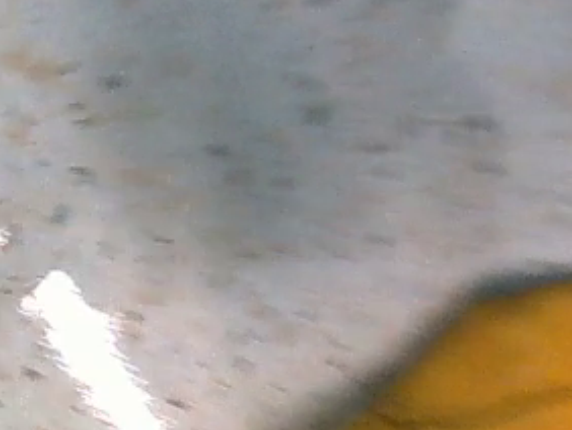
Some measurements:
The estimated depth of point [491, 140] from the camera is 118 mm.
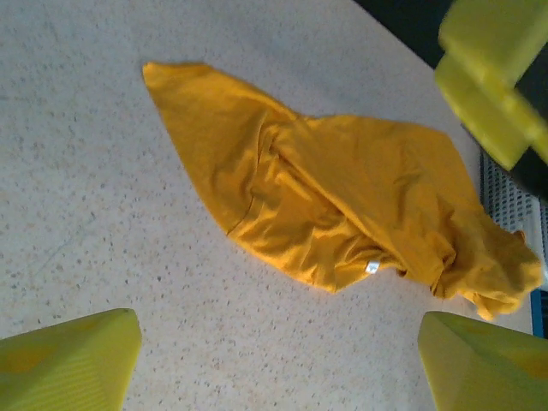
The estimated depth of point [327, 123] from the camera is 455 mm.
